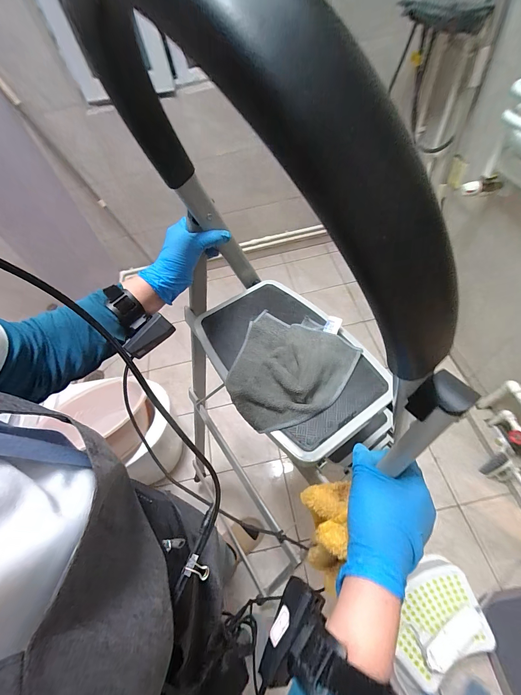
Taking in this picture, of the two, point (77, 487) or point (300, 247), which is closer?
point (77, 487)

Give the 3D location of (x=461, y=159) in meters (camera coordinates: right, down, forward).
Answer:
(0.790, -0.738, 1.150)

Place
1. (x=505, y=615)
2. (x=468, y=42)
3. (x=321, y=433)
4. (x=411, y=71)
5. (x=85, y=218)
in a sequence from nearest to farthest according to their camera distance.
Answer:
(x=321, y=433) → (x=505, y=615) → (x=468, y=42) → (x=411, y=71) → (x=85, y=218)

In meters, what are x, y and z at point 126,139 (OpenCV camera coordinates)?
(-0.581, -0.901, 1.265)

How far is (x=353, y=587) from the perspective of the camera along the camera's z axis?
22.1cm

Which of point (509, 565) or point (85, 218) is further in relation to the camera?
point (85, 218)

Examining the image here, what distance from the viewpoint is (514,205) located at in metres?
0.929

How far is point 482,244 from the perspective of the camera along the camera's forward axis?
3.532 ft

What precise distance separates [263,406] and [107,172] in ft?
5.162

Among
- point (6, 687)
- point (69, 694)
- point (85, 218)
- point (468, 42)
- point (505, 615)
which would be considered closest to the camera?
point (6, 687)

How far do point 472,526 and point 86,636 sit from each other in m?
1.289

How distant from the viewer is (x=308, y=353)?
1.252 ft

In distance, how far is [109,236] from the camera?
155.2cm

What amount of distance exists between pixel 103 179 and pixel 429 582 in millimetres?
2069

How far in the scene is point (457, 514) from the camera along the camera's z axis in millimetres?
1048

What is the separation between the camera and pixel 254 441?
1295mm

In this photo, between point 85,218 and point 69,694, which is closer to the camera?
point 69,694

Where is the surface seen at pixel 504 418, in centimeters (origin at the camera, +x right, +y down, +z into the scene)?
(90.8, 26.6, 108.8)

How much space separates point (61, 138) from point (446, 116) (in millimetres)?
1647

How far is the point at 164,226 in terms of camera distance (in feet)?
5.351

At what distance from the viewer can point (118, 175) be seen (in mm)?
1431

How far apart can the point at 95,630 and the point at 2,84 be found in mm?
1628

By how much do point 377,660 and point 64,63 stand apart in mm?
1824
